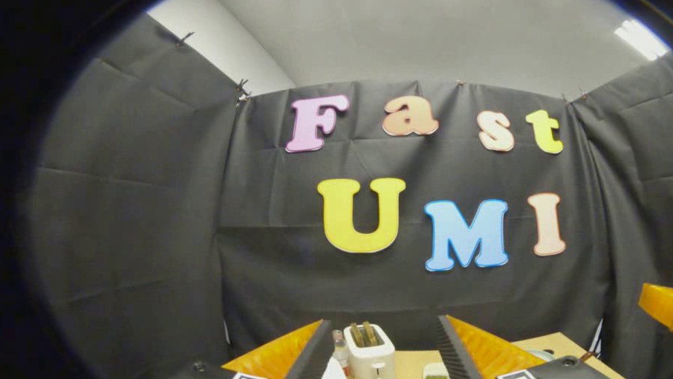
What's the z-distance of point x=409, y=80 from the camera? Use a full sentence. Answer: From the lens, point x=409, y=80 is about 45.6 in away.
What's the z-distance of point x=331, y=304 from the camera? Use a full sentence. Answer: From the lens, point x=331, y=304 is about 36.5 in away.
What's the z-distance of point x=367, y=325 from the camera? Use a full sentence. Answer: From the lens, point x=367, y=325 is about 26.1 in away.
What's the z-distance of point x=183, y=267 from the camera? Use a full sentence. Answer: From the lens, point x=183, y=267 is about 33.2 in away.
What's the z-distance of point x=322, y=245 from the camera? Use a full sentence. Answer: From the lens, point x=322, y=245 is about 39.4 in away.
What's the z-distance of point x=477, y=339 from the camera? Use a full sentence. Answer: From the lens, point x=477, y=339 is about 3.7 in away.
